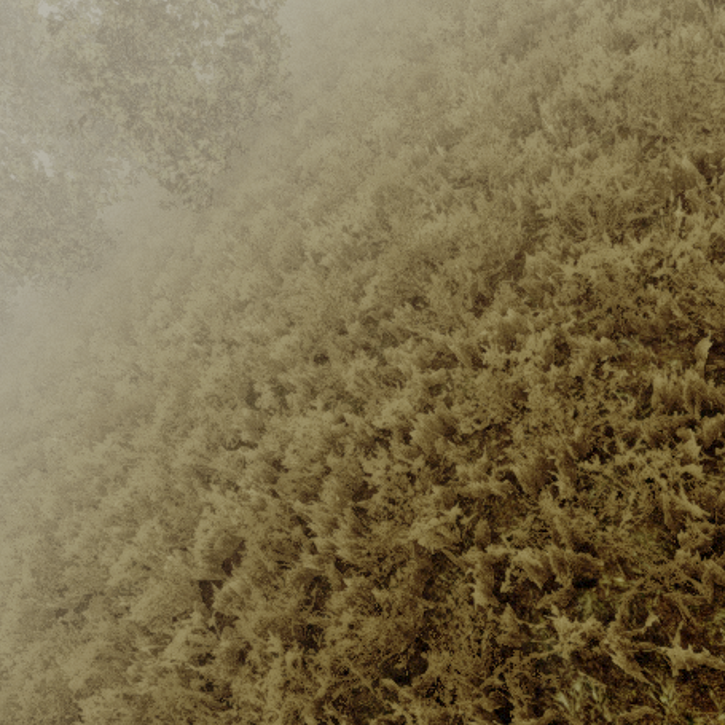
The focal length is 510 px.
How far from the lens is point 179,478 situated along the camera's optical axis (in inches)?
224

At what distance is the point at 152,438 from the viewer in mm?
6195

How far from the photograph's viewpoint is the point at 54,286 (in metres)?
14.3

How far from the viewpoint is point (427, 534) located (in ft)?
11.8

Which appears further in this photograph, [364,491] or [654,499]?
[364,491]

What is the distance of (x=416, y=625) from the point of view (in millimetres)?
3535

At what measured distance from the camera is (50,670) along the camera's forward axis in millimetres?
4726

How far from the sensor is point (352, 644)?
3.20 m

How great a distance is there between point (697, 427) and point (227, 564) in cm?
419

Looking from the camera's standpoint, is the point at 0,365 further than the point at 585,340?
Yes

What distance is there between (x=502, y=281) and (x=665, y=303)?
53.9 inches

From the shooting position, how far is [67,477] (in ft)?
22.3

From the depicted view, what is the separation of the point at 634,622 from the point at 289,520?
2.70m

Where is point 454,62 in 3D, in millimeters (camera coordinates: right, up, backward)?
(1147, 3865, -7065)

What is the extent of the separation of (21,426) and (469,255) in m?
9.77

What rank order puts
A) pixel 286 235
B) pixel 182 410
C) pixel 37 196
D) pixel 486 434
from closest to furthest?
pixel 486 434, pixel 182 410, pixel 286 235, pixel 37 196

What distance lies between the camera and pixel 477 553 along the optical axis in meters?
3.45

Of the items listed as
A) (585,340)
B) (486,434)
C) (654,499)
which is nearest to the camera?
(654,499)

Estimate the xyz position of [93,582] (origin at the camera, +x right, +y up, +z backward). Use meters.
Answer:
(-3.27, -2.67, -5.70)

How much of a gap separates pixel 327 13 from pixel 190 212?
534cm

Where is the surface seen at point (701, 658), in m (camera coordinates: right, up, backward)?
(1.70, -1.51, -2.70)

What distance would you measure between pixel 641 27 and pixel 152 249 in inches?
342
